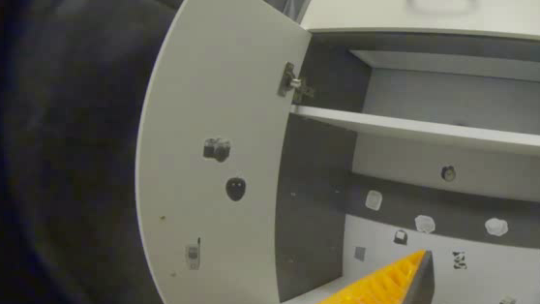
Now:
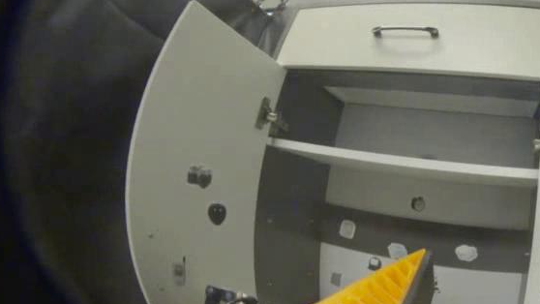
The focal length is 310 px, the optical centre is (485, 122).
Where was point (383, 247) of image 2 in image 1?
[410, 219]
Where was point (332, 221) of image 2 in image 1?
[358, 191]
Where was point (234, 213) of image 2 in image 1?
[254, 187]
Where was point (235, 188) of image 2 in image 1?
[255, 160]
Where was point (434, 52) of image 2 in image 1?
[470, 12]
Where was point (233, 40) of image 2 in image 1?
[253, 4]
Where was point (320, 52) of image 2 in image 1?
[347, 14]
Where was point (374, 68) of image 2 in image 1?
[405, 29]
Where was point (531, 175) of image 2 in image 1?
out of view
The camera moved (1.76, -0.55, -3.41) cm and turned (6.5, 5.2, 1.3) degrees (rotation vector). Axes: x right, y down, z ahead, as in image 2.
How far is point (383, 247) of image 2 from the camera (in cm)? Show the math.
In image 1: (410, 219)
Lens distortion: too large to triangulate
Estimated depth ≈ 65.0 cm
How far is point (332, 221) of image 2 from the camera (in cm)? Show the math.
In image 1: (358, 191)
Lens distortion: too large to triangulate
Estimated depth ≈ 66.9 cm
